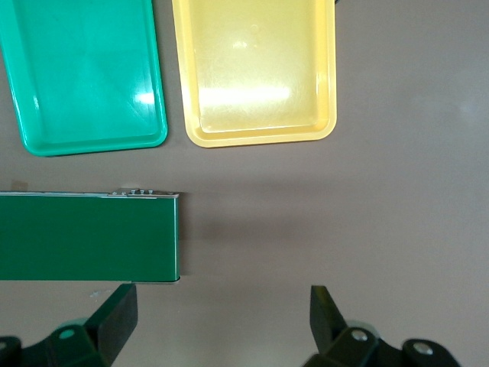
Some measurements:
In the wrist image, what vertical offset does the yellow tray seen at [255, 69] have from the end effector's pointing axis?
up 0.219 m
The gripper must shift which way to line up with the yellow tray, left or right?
right
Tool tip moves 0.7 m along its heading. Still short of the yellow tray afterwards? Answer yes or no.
no
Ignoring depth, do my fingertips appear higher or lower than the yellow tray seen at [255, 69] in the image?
lower
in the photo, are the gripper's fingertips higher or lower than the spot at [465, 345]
higher
